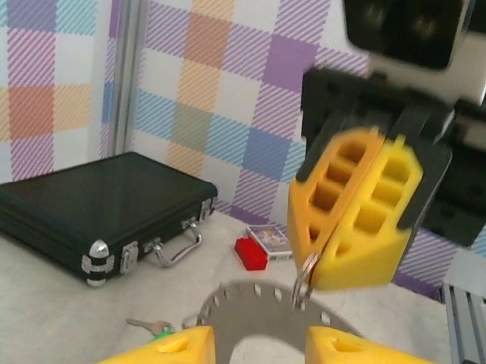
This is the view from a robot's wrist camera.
1. Estimate the red block at [252, 254]'s real width, not how big it looks in the image. Use centimeters.
about 3.8cm
2. Please tell me whether the red block at [252, 254] or the key at [157, 328] is farther from the camera.
the red block
3. Estimate the camera's range to the black case at [95, 216]. Use centimeters.
about 51.5cm
